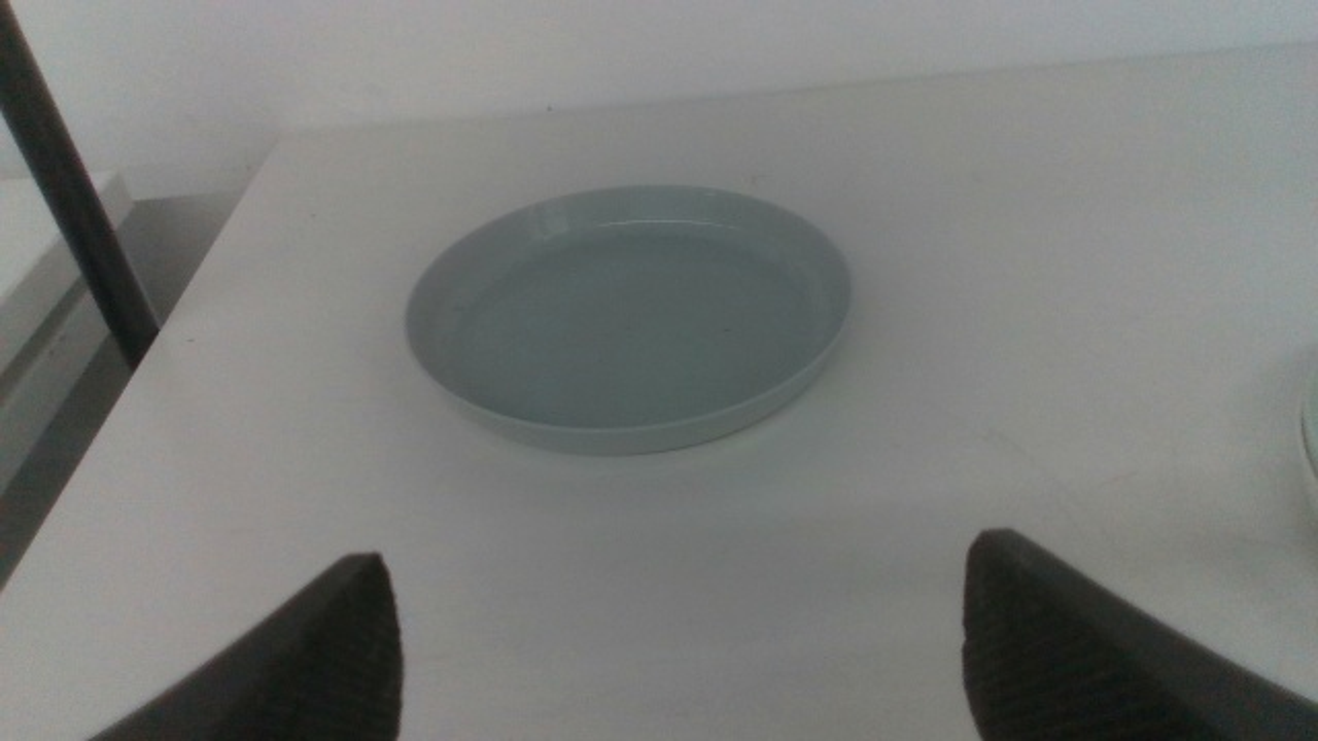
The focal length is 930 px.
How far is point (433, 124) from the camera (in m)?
0.611
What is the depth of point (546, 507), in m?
0.318
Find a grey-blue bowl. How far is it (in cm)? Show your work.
Location: (629, 315)
Edge pixels: (406, 321), (843, 321)
Span in pixels = 843 − 406 = 437 px
Physical span ≈ 18.1 cm
Distance from the camera = focal length × physical span / span in pixels = 930 × 18.1 / 437 = 38.5 cm
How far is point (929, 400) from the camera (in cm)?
34.9
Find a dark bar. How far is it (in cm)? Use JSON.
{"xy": [33, 122], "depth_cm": 36.8}
